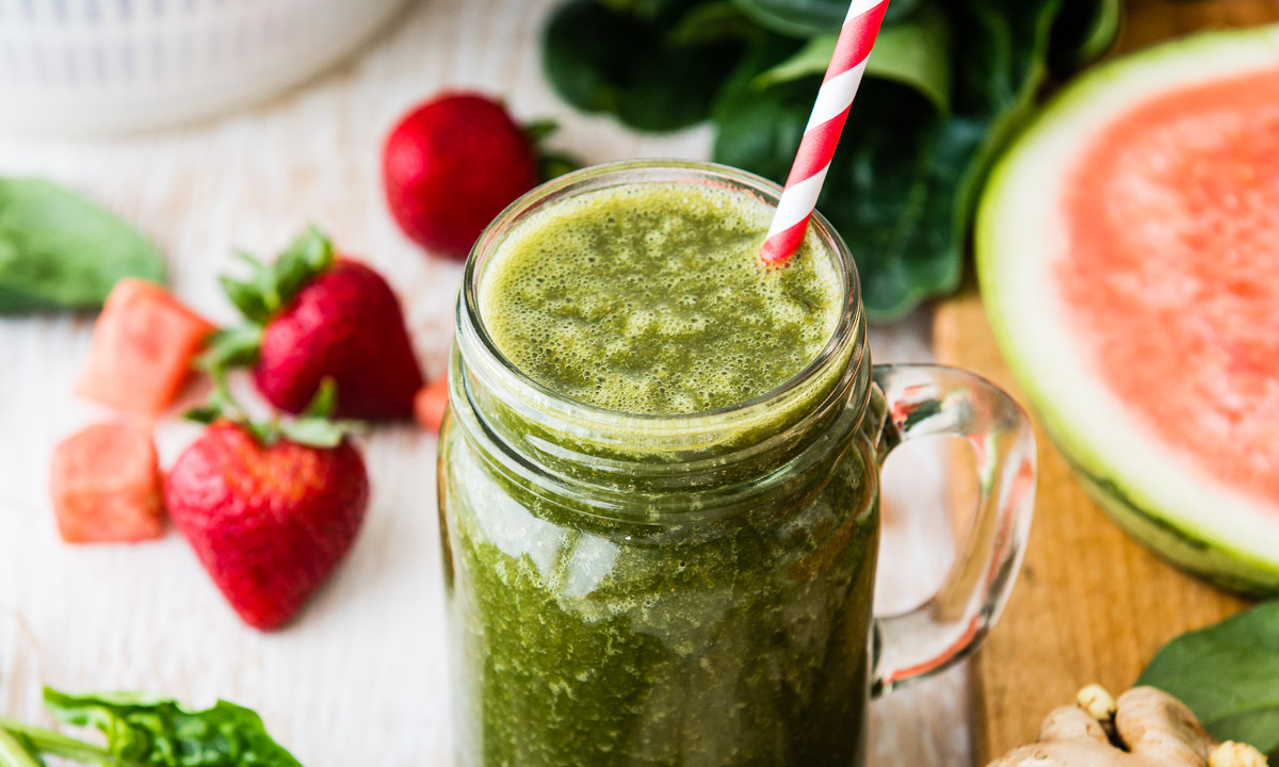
A string stretched from the strawberry stem @ column 276, row 429 to the red strawberry @ column 269, row 510 would measure 2 centimeters.
Between the jar handle @ column 991, row 523 and the cubed watermelon chunk @ column 141, row 347, the distance is 20 centimeters.
The distance from the camera to the strawberry stem @ column 276, row 429 comes out to 41 centimeters.
